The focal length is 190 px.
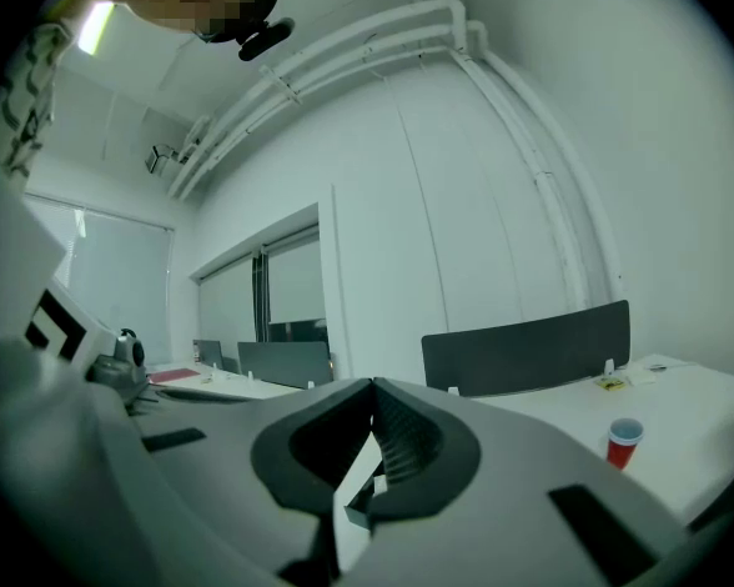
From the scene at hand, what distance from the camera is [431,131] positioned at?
765mm

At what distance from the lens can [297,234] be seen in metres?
1.290

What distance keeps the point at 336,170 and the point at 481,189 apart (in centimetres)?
79.8

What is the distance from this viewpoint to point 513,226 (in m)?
0.616

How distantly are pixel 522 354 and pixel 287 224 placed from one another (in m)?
1.432

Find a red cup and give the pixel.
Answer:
(624,445)

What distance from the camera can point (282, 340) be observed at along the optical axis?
4.317 ft

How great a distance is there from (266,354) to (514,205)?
146.5 centimetres

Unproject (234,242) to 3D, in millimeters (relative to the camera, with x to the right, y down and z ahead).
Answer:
(-1137, -422, 1405)

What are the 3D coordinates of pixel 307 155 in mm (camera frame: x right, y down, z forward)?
(-424, -956, 1111)

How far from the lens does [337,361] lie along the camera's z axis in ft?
2.929

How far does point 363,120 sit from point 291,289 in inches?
48.87

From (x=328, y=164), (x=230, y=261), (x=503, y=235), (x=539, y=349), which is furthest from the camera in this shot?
(x=230, y=261)

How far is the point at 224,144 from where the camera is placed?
4.140 ft

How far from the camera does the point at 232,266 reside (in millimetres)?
1631

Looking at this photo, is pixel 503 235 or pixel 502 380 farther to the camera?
pixel 503 235

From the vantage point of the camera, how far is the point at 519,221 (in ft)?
1.983

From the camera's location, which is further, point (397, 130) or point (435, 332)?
point (397, 130)
